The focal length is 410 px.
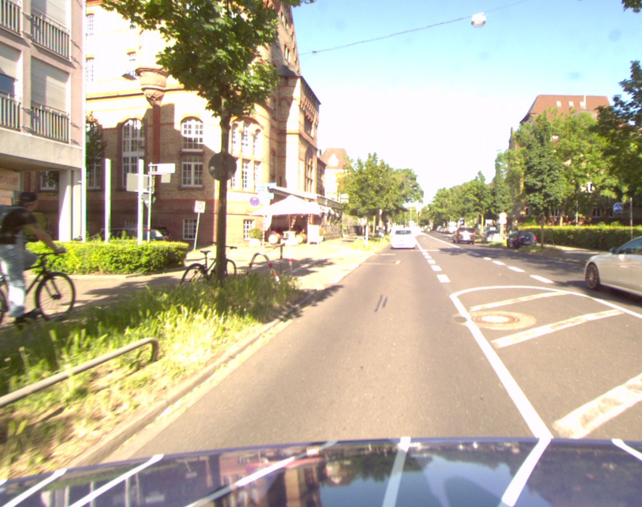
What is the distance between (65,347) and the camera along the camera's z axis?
4846 mm

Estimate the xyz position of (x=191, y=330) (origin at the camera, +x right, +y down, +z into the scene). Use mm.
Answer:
(-1526, 948, 5664)

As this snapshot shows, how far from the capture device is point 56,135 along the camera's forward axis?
51.3 feet

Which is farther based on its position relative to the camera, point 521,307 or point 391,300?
point 391,300

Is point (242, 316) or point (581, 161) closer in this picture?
point (242, 316)

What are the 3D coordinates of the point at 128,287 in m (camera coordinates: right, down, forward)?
(-4.40, 0.79, 11.13)

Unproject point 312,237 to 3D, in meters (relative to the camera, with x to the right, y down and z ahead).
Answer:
(-0.28, -1.14, 29.78)

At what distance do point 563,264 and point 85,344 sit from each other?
18335 millimetres

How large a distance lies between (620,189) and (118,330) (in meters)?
55.4

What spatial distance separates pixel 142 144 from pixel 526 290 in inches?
1161

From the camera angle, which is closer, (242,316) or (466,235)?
(242,316)

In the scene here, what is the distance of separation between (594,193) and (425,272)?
43.1m

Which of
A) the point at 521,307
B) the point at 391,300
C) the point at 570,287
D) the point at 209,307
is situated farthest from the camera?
the point at 570,287

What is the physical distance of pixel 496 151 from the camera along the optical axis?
146 ft

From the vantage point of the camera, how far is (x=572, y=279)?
1220 cm

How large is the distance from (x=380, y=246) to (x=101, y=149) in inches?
791

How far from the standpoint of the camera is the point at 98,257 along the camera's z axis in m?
11.6

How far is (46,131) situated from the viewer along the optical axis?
49.6 ft

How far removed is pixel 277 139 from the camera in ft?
137

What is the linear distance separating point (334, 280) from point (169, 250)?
4.83 metres

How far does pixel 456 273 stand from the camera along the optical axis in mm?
13345

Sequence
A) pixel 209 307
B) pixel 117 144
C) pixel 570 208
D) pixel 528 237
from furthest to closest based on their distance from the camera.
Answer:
pixel 570 208, pixel 117 144, pixel 528 237, pixel 209 307

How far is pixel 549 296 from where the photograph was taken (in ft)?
28.7
